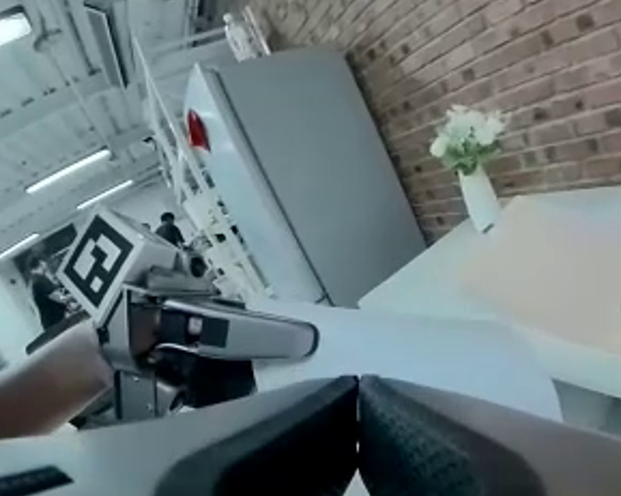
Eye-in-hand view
measured depth of the spot at (394, 84): 1.082 m.
the spot at (458, 114) distance from viewpoint: 0.623 m.
the spot at (355, 136) z-depth: 1.164 m.
distance from the spot at (162, 71) to the spot at (132, 168): 3.235 m.
spatial distance the spot at (394, 84) to the spot at (458, 114): 0.556 m.
the spot at (400, 389) compared to the spot at (132, 168), nearer: The spot at (400, 389).
